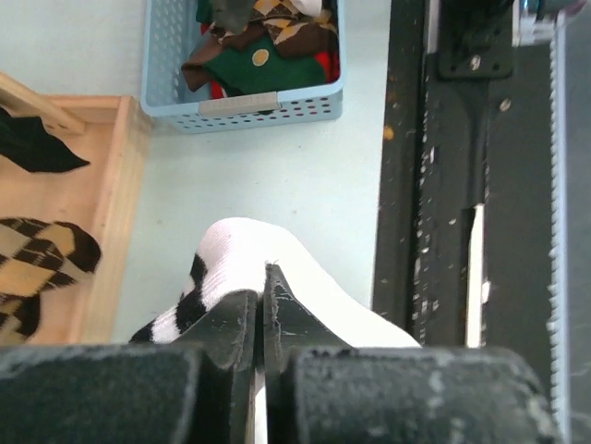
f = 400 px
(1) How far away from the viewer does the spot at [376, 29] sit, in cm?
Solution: 46.1 centimeters
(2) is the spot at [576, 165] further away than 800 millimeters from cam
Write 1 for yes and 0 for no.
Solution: 0
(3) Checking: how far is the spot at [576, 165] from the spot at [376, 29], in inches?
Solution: 9.8 inches
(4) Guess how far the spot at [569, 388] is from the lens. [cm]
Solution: 35.6 centimeters
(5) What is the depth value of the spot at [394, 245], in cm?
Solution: 41.4 centimeters
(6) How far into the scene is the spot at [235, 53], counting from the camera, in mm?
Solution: 404 millimeters
